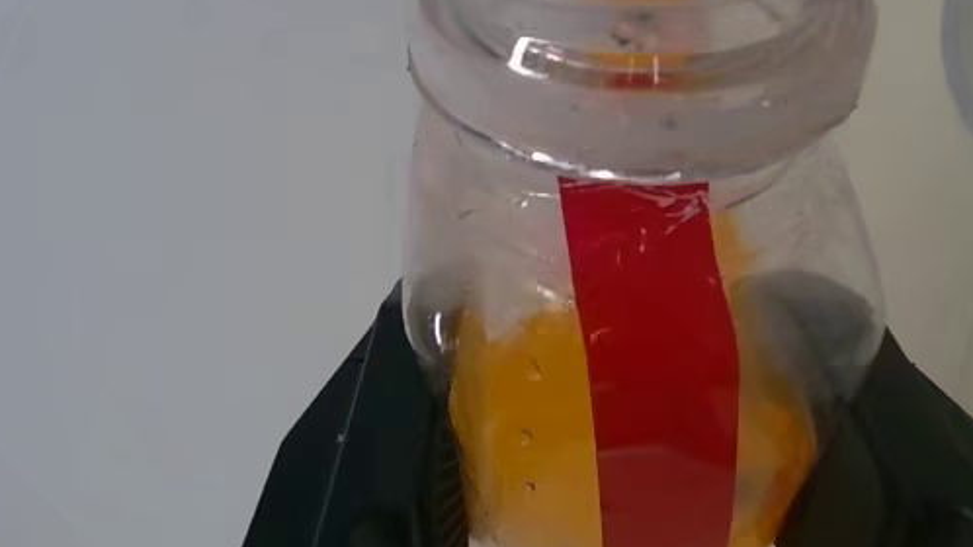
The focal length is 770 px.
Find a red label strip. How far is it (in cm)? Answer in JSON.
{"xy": [639, 329], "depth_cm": 6.2}
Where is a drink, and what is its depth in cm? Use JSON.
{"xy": [520, 483], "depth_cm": 6.5}
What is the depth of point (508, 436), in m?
0.064
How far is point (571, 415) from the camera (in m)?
0.061
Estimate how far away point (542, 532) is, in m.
0.068
